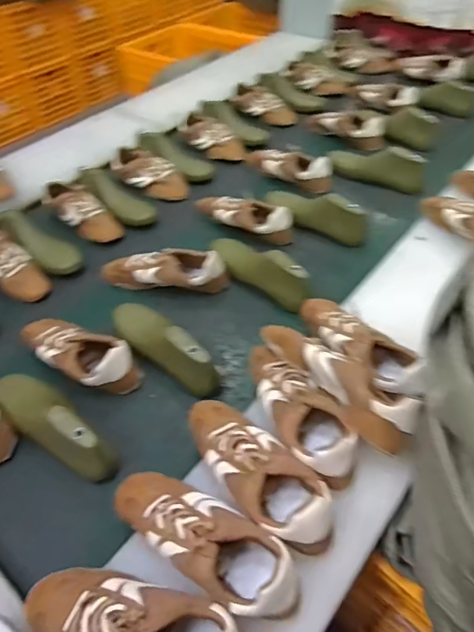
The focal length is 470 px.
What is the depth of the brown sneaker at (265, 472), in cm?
62.1
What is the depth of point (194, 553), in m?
0.52
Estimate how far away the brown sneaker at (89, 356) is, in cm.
84.2
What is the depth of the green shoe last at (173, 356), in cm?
83.1
